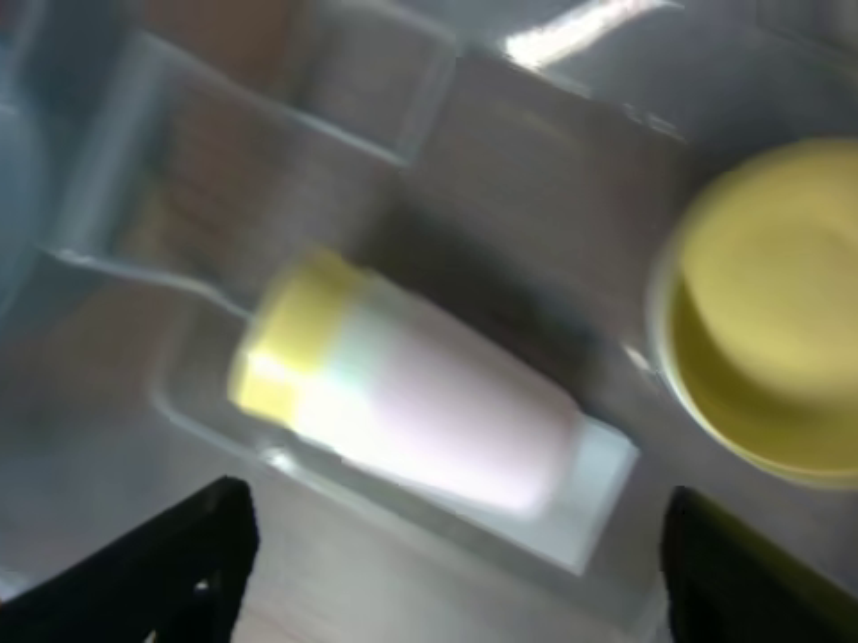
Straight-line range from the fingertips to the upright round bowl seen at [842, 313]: 9 inches.
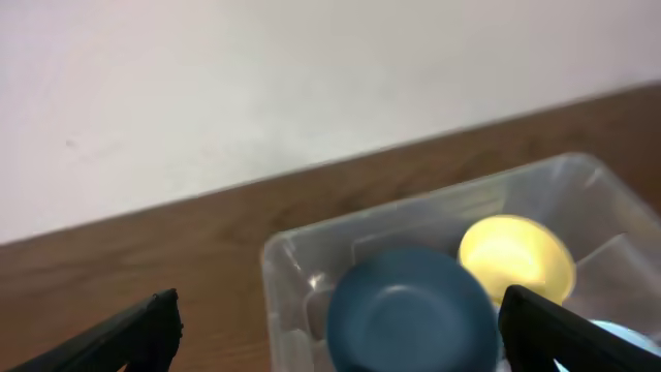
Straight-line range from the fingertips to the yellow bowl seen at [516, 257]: 15 inches.
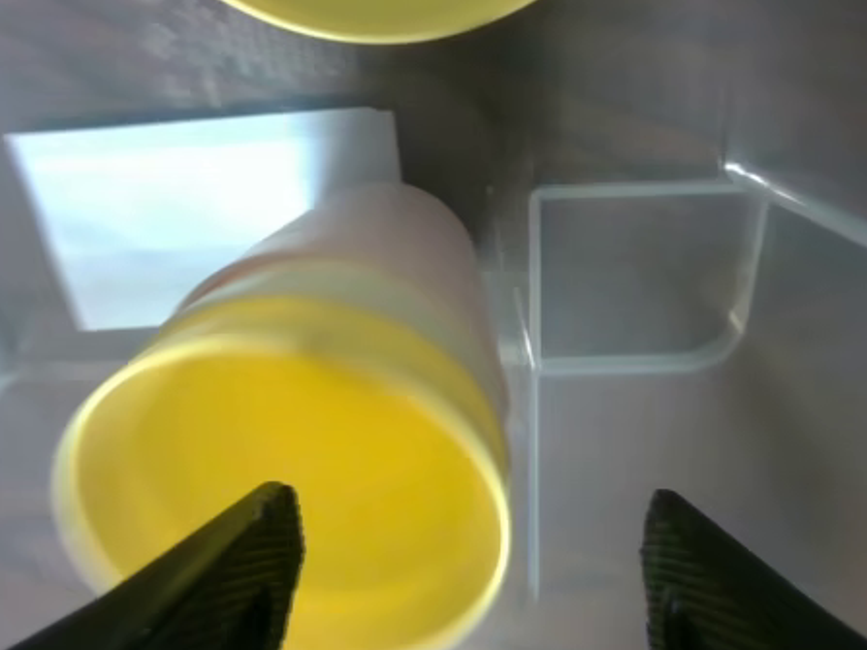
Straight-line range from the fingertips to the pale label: 7 inches.
